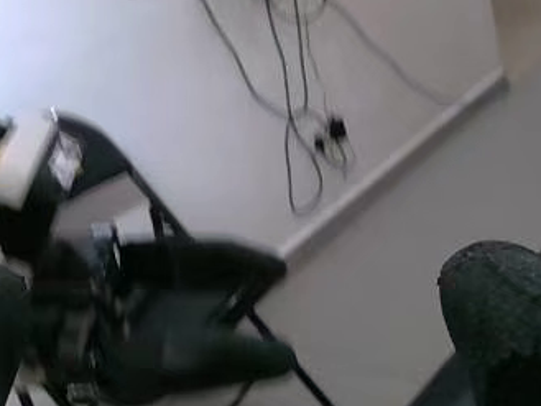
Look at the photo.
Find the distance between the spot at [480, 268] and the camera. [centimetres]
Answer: Approximately 9.5 cm.
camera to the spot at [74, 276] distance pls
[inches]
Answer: Approximately 10.1 in.
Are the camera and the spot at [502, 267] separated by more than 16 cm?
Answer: No.
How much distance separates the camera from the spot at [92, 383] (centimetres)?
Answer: Approximately 24.6 cm.
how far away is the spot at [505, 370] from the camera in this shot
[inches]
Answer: Approximately 3.3 in.
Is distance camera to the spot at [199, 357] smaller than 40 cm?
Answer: Yes.
